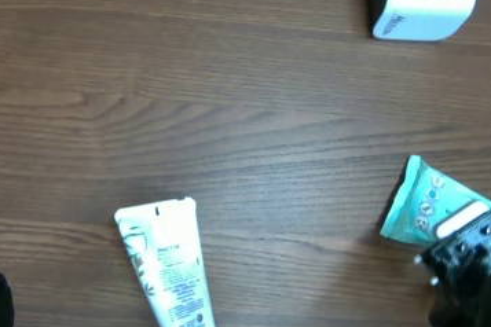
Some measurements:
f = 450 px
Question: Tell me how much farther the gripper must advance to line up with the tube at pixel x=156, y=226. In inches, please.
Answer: 9.5 in

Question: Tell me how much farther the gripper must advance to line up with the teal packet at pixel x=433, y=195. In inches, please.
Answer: 11.1 in

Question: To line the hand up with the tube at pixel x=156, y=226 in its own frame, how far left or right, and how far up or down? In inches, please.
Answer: 2.8 in left, 6.4 in down

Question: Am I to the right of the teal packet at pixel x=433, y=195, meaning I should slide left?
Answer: nope

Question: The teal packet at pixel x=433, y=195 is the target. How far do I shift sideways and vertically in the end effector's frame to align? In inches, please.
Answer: 7.2 in right, 6.3 in down

